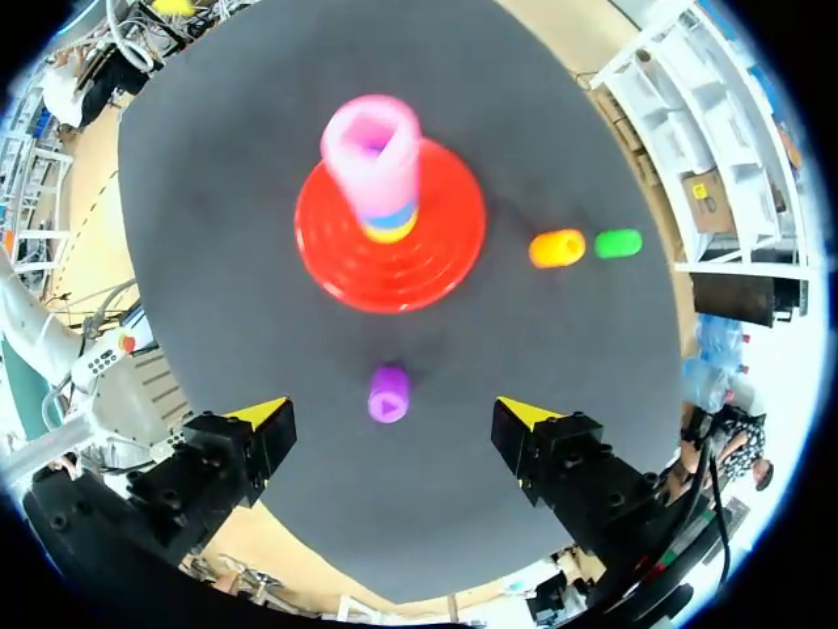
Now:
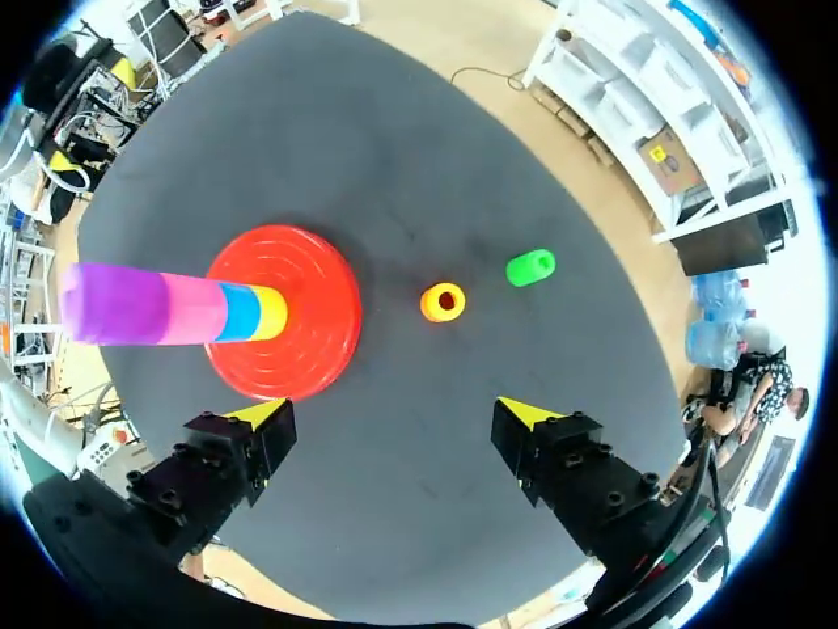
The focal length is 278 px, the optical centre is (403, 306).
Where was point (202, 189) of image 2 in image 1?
[313, 79]
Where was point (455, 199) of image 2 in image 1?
[572, 166]
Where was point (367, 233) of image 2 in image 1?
[499, 167]
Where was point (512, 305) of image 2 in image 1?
[600, 269]
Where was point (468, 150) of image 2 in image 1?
[585, 129]
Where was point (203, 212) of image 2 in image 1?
[313, 100]
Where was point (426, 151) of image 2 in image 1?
[553, 117]
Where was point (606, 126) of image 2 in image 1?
[659, 149]
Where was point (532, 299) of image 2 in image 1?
[614, 269]
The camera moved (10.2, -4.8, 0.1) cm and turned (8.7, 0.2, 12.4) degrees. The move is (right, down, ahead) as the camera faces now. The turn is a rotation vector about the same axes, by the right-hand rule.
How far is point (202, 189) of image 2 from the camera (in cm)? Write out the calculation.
In image 1: (313, 79)
Lens distortion: too large to triangulate
Depth ≈ 26.2 cm
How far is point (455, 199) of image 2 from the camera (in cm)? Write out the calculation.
In image 1: (572, 166)
Lens distortion: too large to triangulate
Depth ≈ 26.2 cm
